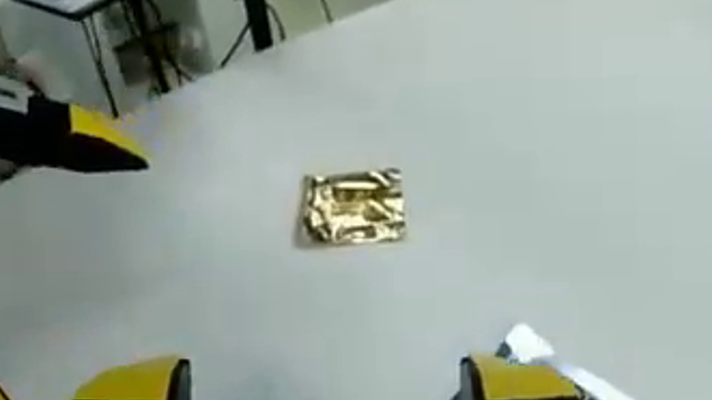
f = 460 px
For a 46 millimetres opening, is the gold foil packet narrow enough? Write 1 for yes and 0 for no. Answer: 0
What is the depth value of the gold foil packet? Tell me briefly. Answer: The depth is 279 millimetres.
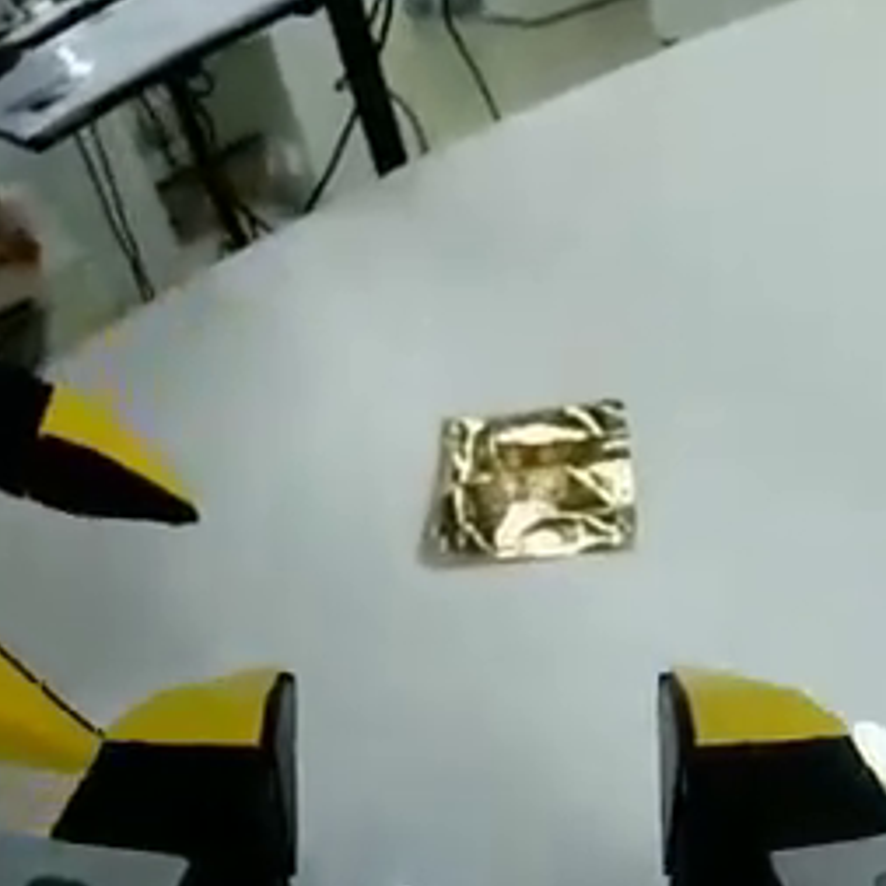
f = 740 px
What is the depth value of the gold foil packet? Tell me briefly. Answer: The depth is 232 millimetres.
